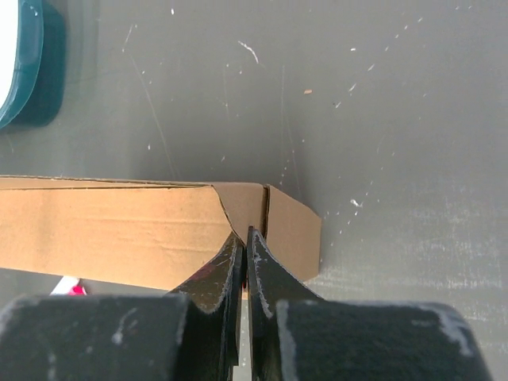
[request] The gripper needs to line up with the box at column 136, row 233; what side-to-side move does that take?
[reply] Just about 69 mm left.
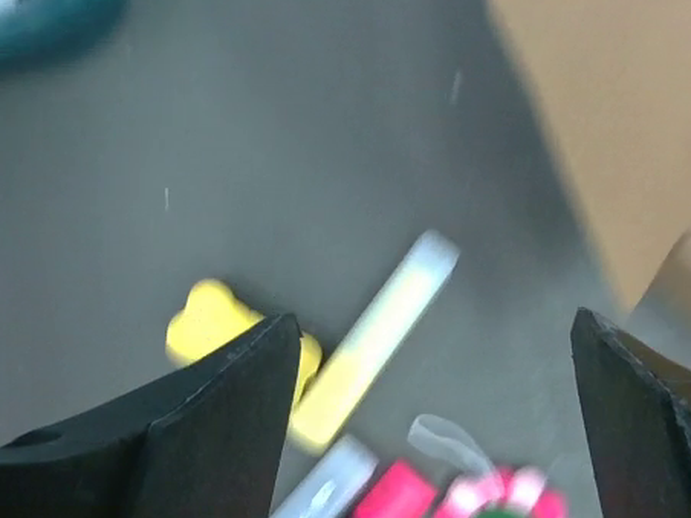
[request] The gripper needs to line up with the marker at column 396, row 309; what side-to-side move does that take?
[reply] Just about 18 mm left.
